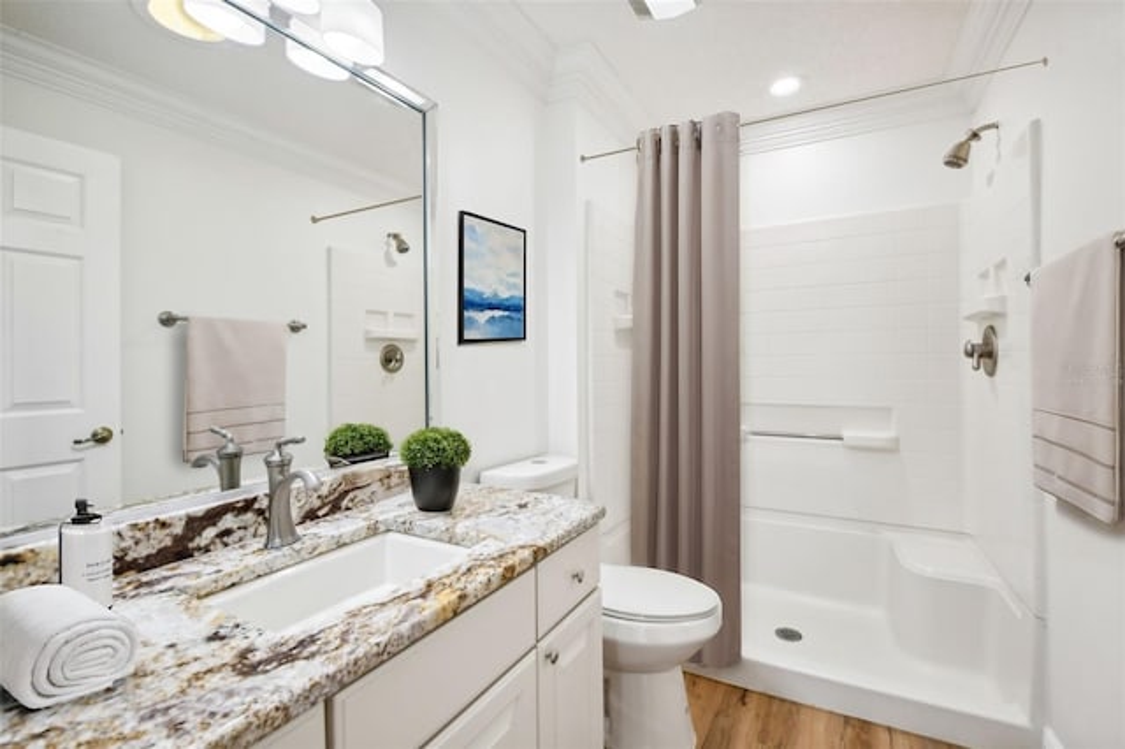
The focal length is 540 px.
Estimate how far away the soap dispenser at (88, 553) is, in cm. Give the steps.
Opposite edges: (85, 498), (85, 595)
True span ≈ 14.4 cm
Span in the image = 595 − 498 = 97 px
Distance from the camera = focal length × true span ÷ span in the image = 540 × 14.4 ÷ 97 = 80.2 cm
